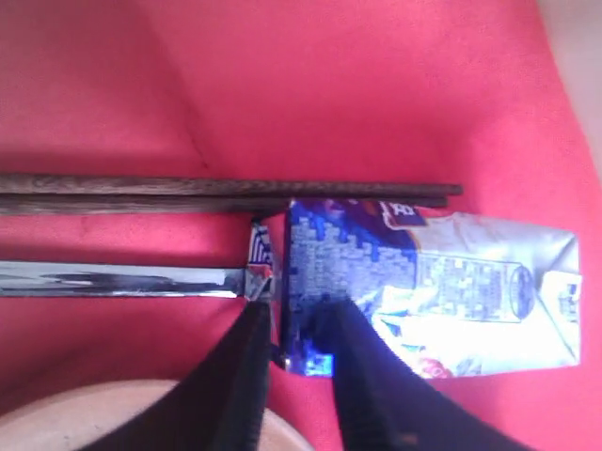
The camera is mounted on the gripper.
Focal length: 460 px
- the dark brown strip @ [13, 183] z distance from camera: 13.7 cm.
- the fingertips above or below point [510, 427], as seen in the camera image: Above.
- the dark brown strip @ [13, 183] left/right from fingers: Left: 8.5 cm.
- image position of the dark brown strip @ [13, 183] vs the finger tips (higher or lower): Higher.
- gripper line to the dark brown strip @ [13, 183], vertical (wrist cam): Up: 3.2 cm.
